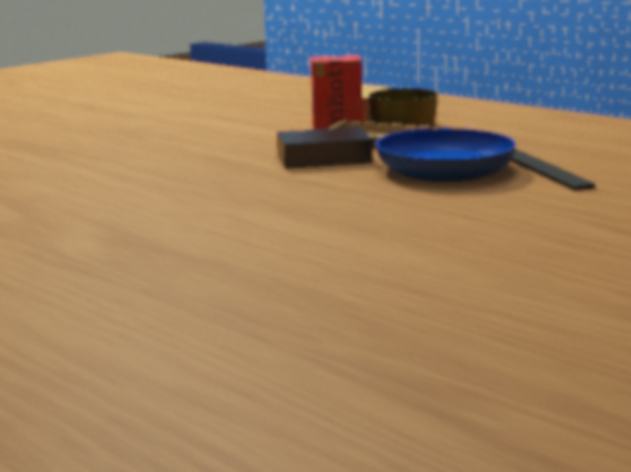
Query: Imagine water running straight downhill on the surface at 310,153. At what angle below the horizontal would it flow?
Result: Approximately 89 degrees
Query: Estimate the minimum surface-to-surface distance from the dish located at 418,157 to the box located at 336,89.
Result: Approximately 11 centimetres
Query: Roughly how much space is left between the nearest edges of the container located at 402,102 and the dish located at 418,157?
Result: Approximately 8 centimetres
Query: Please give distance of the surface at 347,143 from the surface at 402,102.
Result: Approximately 12 centimetres
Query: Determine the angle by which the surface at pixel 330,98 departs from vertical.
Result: Approximately 0 degrees
